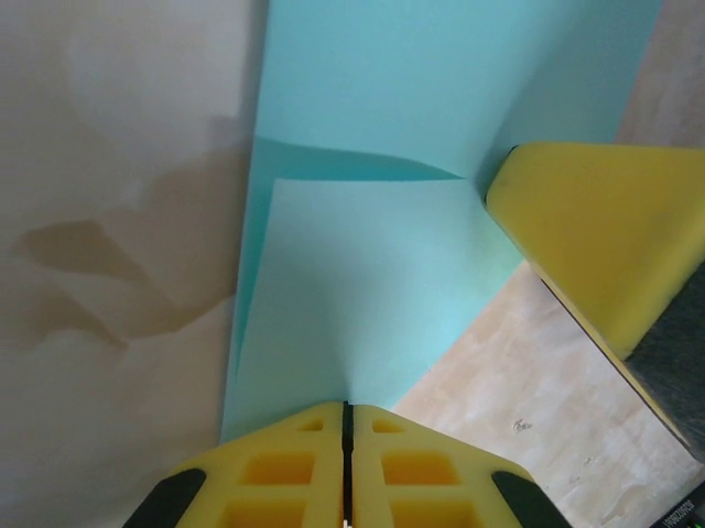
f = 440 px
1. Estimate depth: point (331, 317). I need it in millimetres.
About 84 millimetres.
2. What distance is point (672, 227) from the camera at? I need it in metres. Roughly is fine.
About 0.06 metres.
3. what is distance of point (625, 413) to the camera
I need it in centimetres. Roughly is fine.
About 20 centimetres.
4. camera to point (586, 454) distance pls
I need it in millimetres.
About 192 millimetres.
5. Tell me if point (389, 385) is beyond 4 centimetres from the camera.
Yes
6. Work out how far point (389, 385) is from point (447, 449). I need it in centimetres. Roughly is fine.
approx 3 centimetres
